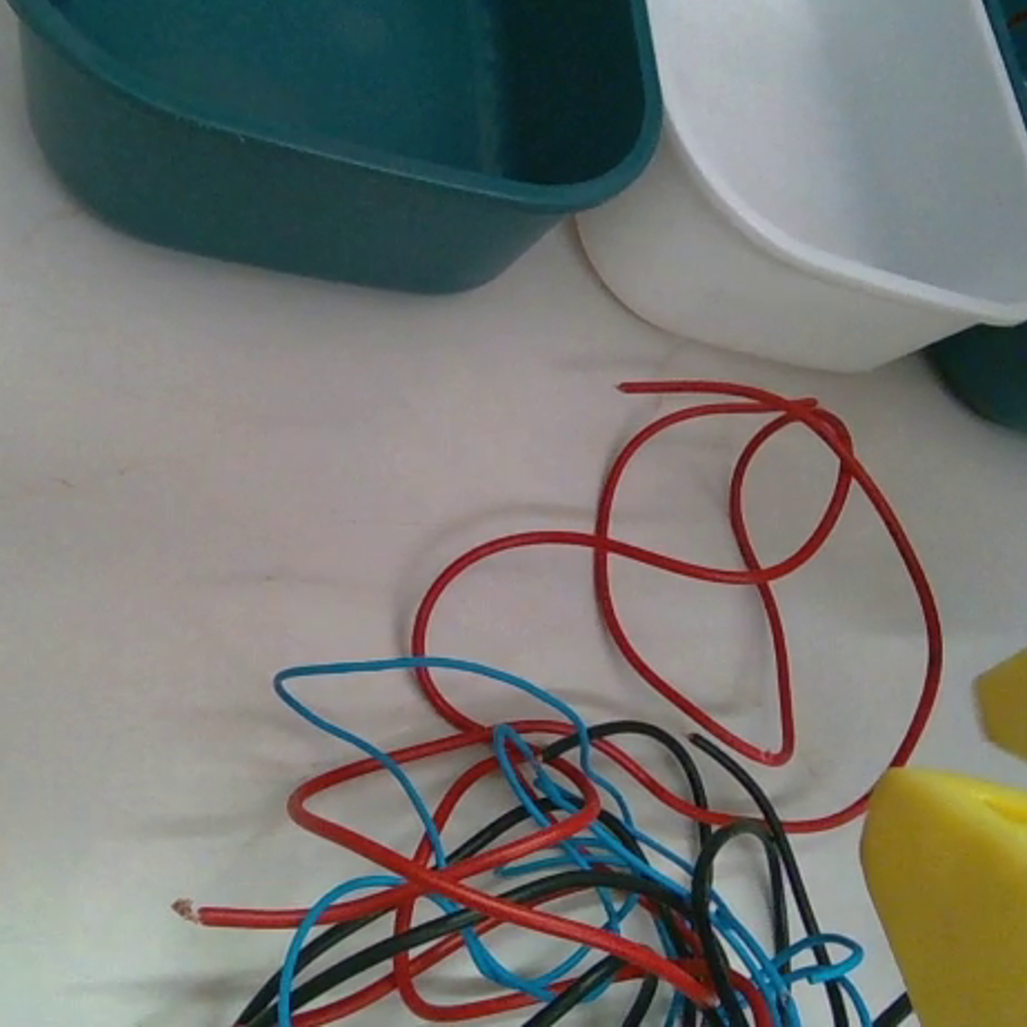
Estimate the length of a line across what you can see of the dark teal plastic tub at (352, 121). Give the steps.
Real size ~ 15.4 cm
Edges: (34, 126), (659, 126)
Apparent size = 659 - 34 = 625 px
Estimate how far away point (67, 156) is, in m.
0.205
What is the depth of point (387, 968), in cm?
19.1
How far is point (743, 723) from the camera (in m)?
0.252
